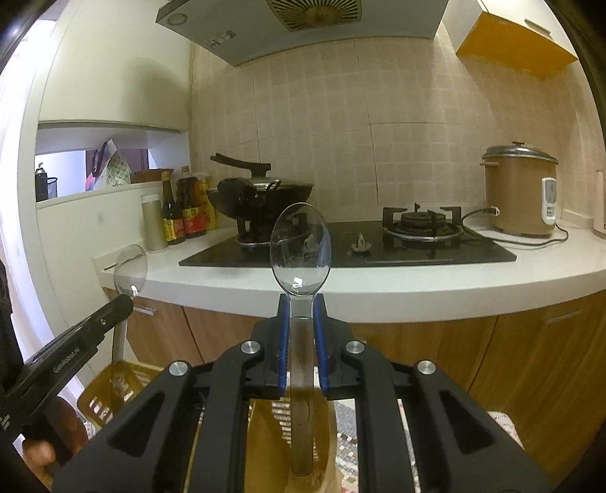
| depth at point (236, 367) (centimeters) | 6.6 |
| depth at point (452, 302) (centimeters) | 26.5 |
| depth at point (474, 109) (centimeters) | 59.4 |
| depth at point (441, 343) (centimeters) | 29.8 |
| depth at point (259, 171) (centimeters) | 62.5 |
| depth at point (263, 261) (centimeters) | 45.9 |
